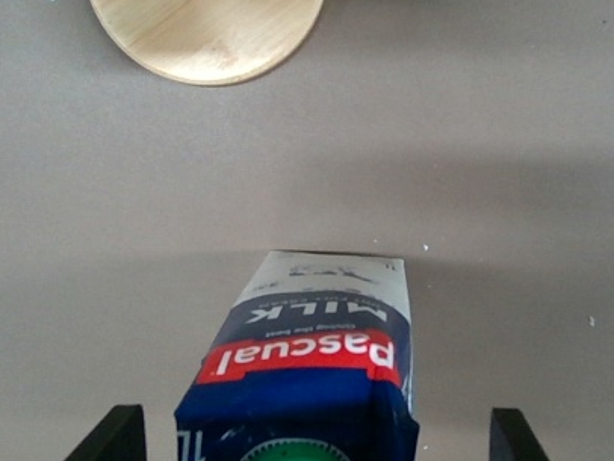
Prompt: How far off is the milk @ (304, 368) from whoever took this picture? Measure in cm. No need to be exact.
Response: 16

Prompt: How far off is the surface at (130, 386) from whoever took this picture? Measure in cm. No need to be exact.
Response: 35

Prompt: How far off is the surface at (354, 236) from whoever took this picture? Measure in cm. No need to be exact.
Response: 32

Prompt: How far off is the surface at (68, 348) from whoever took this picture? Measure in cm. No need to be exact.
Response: 35

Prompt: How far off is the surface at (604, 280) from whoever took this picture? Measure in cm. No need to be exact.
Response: 31

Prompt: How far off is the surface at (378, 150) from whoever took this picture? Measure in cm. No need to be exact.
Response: 31

